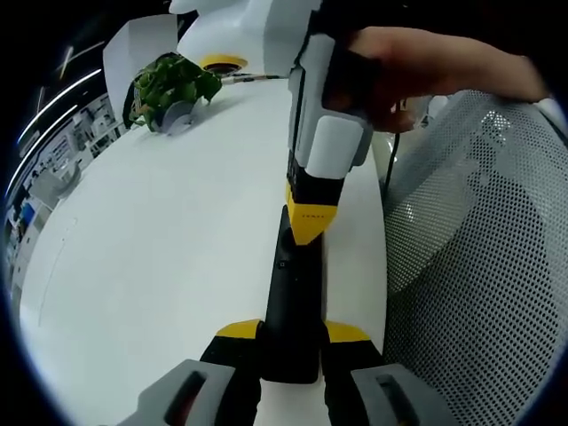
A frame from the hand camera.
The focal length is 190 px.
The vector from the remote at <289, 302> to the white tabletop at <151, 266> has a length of 15 centimeters.
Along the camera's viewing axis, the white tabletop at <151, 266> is 15 centimeters out.
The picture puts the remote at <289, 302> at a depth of 12 centimeters.
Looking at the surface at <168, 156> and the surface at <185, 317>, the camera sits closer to the surface at <185, 317>.
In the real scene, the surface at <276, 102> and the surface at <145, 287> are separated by 61 centimeters, point to point.
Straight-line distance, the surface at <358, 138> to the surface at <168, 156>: 38 centimeters.
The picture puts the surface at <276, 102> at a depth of 51 centimeters.
